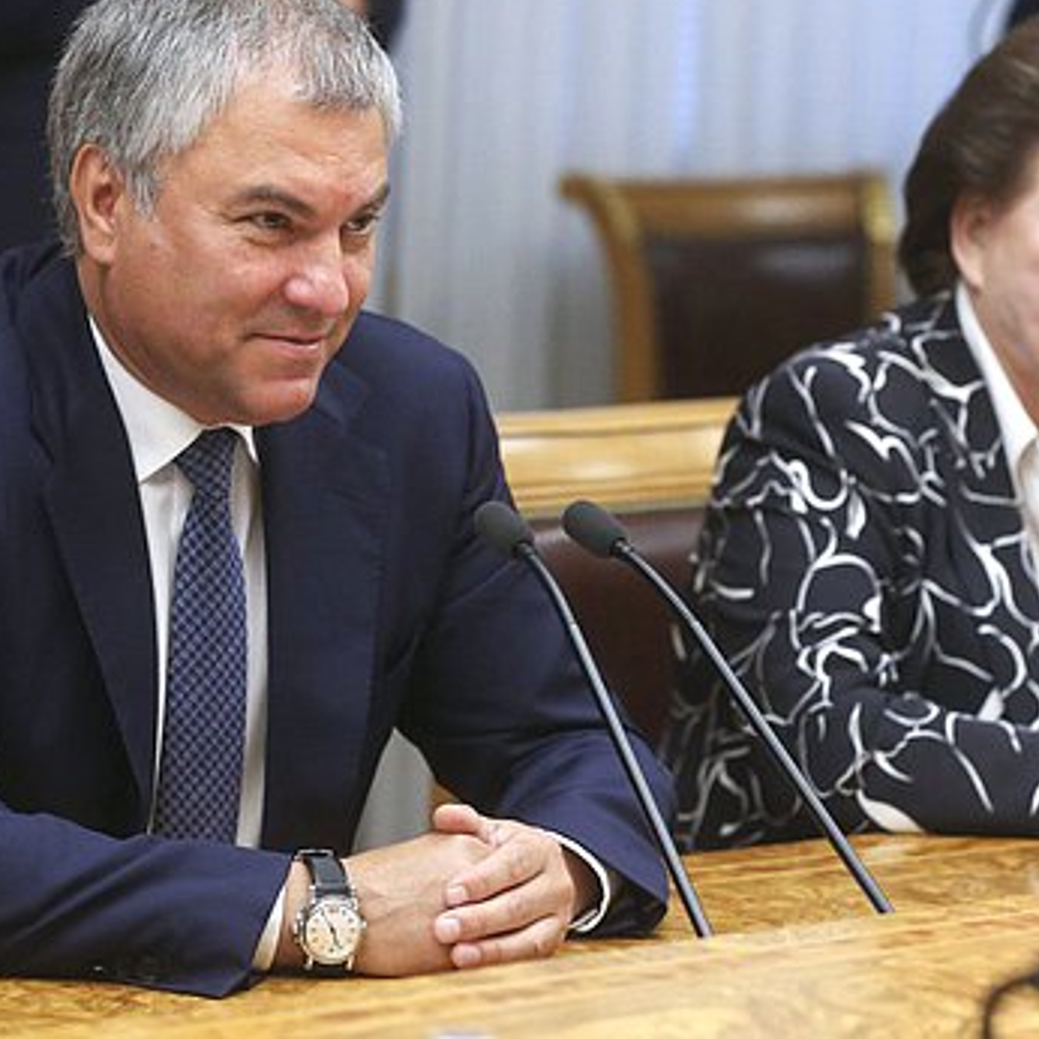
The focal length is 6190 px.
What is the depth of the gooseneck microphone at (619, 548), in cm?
473.3
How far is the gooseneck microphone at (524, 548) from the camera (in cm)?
460.4
